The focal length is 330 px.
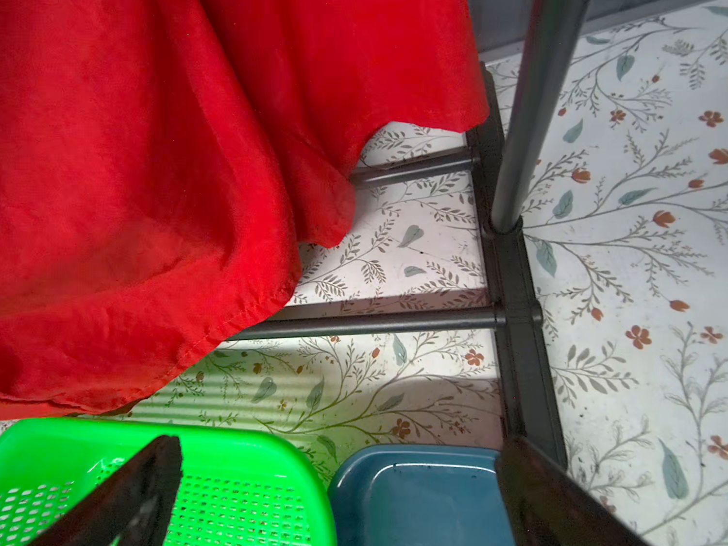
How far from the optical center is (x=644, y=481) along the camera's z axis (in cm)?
25.4

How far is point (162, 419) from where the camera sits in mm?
371

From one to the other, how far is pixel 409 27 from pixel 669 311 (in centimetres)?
29.3

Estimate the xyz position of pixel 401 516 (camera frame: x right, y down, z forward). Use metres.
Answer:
(0.031, 0.189, 0.277)

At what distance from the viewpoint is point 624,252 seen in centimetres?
30.7

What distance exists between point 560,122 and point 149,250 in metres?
0.407

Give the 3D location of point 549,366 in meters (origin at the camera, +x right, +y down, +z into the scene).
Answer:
(0.144, 0.068, 0.267)

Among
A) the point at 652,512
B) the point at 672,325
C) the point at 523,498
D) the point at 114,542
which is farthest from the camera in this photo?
the point at 672,325

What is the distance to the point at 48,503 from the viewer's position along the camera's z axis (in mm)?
334

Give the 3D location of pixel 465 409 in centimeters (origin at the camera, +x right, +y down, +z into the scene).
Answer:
(8.8, 11.2, 29.5)

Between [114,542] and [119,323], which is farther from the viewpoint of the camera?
[119,323]

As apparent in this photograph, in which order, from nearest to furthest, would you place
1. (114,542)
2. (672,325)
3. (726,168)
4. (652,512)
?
(114,542) < (652,512) < (672,325) < (726,168)

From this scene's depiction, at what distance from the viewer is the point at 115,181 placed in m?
0.142

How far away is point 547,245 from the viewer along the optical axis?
0.325 m

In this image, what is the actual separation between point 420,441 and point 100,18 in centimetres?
32.7

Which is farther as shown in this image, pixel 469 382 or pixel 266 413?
pixel 266 413

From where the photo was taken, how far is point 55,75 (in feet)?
0.367

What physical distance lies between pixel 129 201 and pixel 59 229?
1.19 inches

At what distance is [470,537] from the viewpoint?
26.2 centimetres

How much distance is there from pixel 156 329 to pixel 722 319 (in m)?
0.461

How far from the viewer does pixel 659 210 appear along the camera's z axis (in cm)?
31.1

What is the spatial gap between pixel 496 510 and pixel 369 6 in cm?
36.2

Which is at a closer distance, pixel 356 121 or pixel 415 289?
pixel 356 121
